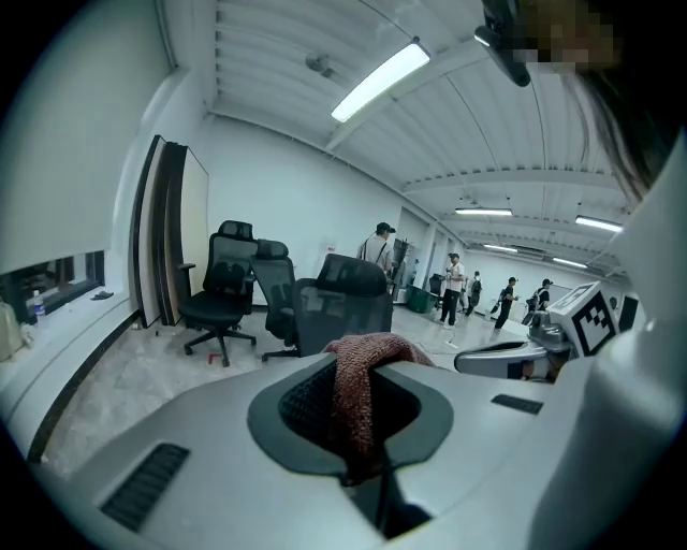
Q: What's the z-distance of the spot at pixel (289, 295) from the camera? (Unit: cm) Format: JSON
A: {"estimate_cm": 136.6}
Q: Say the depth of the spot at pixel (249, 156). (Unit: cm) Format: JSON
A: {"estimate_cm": 193.9}
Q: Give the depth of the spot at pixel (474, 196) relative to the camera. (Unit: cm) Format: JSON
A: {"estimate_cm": 266.9}
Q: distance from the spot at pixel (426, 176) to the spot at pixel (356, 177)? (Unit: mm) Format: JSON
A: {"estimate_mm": 1394}
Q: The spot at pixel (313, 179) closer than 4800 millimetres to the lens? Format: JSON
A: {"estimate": true}
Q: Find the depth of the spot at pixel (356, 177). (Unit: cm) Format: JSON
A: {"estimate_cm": 291.5}
